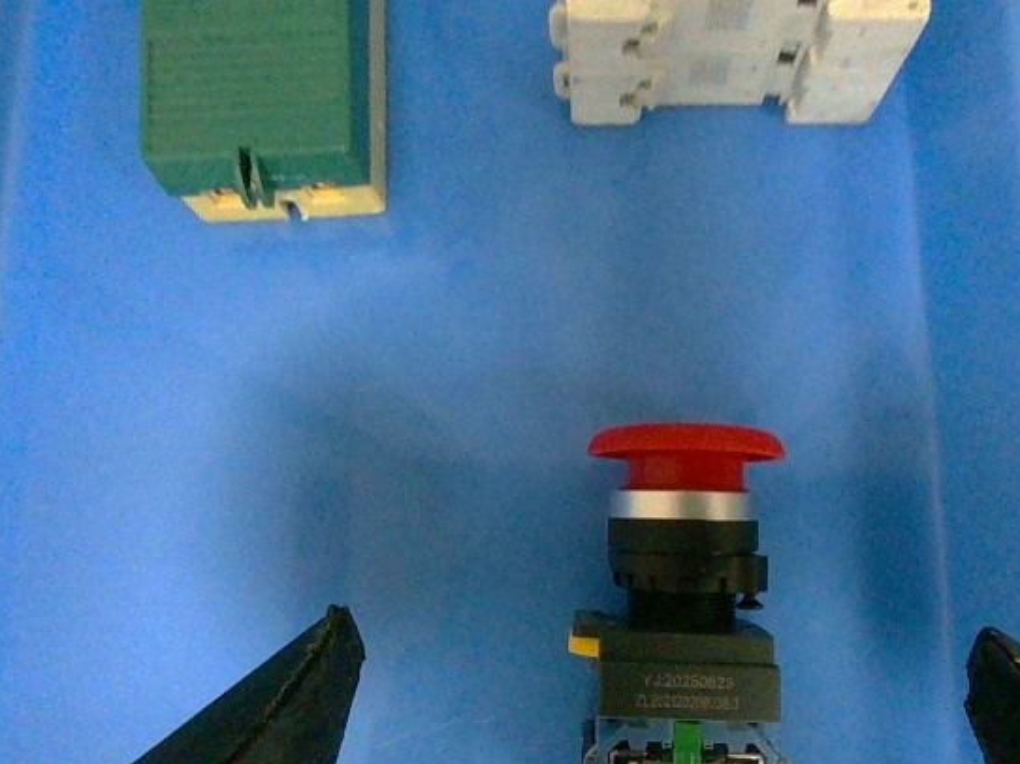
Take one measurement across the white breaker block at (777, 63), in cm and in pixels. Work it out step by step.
Actual size ≈ 7.3 cm
Opposite edges: (556, 63), (902, 63)
Size in pixels = 902 − 556 = 346 px
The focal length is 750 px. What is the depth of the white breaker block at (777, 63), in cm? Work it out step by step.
Depth = focal length × actual size ÷ size in pixels = 750 × 7.3 ÷ 346 = 15.8 cm
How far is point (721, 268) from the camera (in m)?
0.178
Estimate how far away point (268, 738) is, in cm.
7.7
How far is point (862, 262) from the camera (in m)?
0.179
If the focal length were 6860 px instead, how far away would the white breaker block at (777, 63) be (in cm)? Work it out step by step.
Depth = focal length × actual size ÷ size in pixels = 6860 × 7.3 ÷ 346 = 144.7 cm
